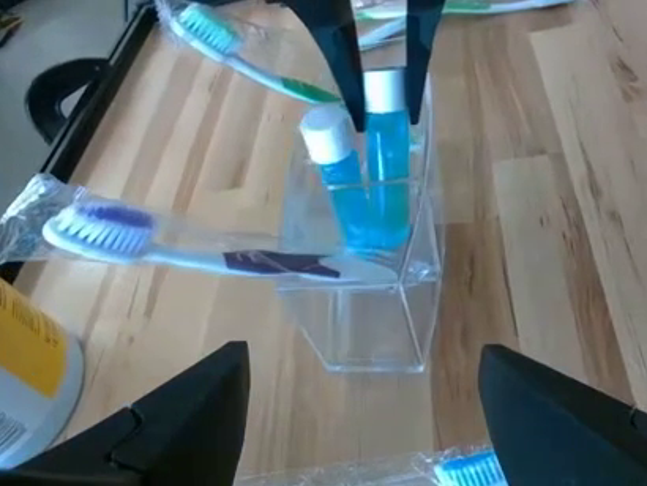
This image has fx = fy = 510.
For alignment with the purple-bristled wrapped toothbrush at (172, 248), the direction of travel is left.
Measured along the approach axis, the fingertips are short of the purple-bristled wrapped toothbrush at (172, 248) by 0.088 meters.
